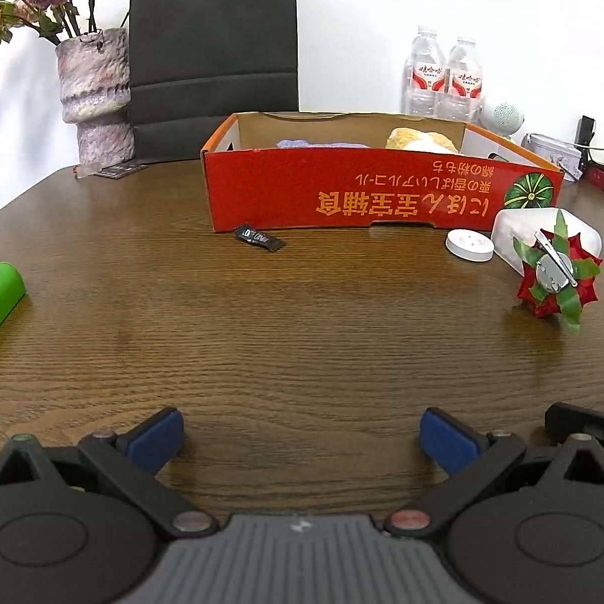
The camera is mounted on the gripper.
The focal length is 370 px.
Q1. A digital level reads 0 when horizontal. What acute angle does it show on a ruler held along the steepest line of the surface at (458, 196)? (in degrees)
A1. 87

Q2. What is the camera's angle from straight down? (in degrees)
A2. 53

